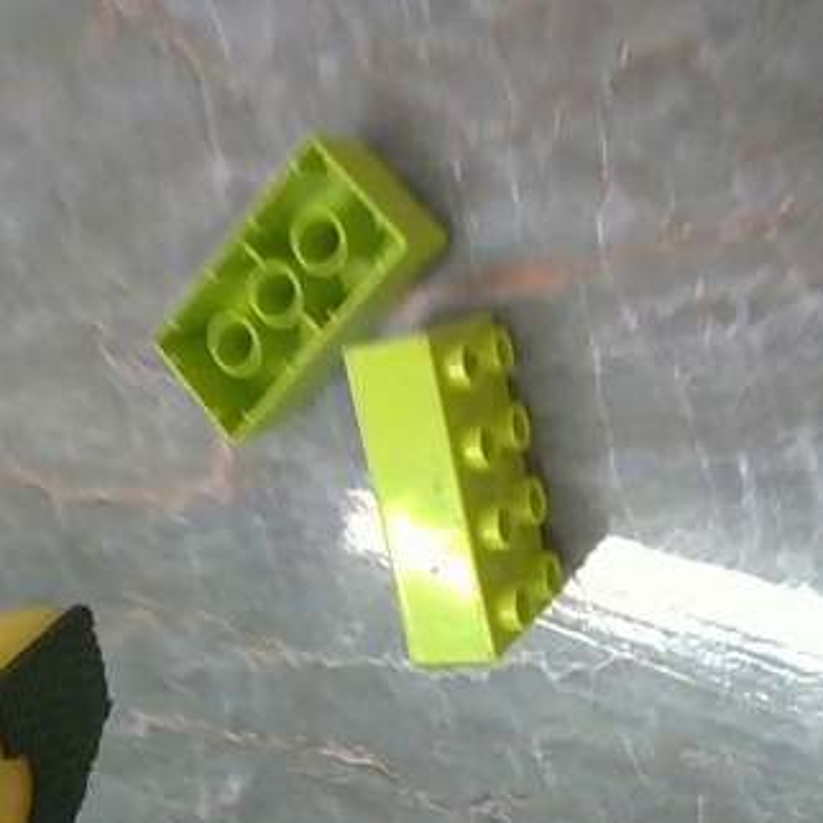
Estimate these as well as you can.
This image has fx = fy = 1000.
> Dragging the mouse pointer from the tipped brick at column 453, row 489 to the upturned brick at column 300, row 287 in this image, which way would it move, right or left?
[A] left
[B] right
A
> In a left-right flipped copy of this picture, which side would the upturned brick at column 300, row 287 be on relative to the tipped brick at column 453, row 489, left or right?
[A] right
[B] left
A
